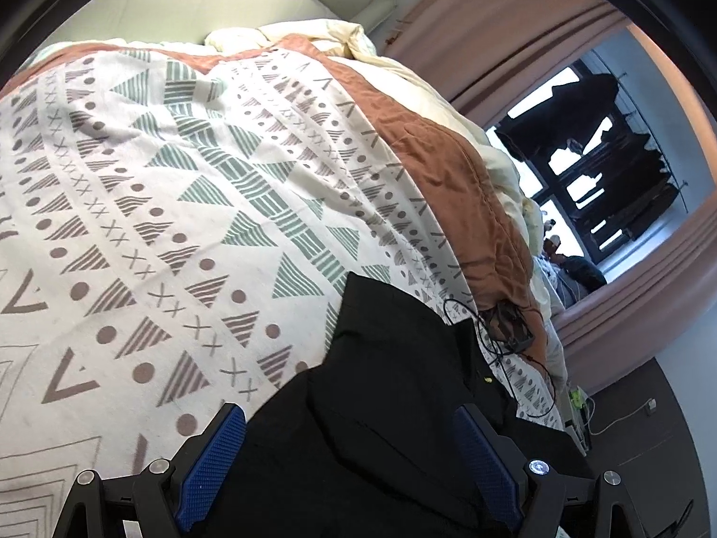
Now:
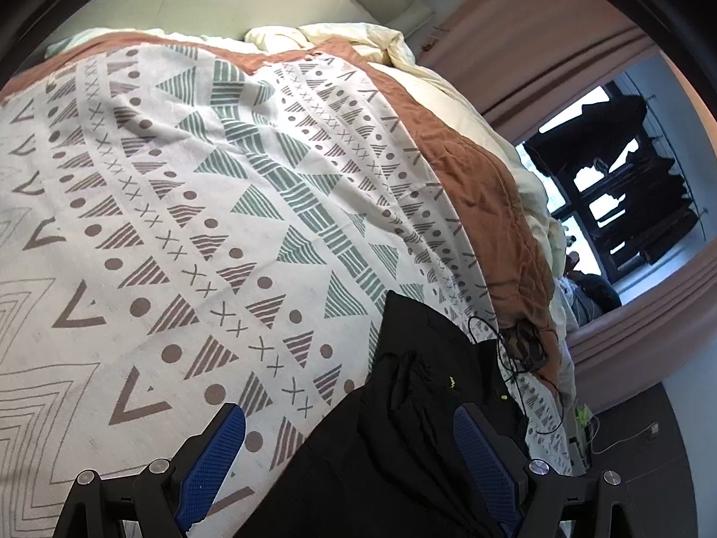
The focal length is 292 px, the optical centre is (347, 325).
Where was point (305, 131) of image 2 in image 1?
[261, 123]
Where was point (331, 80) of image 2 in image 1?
[286, 73]
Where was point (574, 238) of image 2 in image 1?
[553, 221]
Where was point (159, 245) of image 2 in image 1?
[103, 234]
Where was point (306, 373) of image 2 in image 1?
[248, 353]
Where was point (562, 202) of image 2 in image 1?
[539, 187]
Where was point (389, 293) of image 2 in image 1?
[349, 274]
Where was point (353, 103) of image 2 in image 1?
[308, 92]
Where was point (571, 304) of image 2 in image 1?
[556, 287]
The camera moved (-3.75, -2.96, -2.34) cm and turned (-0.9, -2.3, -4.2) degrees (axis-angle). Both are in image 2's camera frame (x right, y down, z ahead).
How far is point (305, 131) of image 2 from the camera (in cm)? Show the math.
In image 1: (261, 123)
Lens distortion: too large to triangulate
Depth ≈ 47.0 cm
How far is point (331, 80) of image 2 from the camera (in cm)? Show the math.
In image 1: (286, 73)
Lens distortion: too large to triangulate
Depth ≈ 45.8 cm
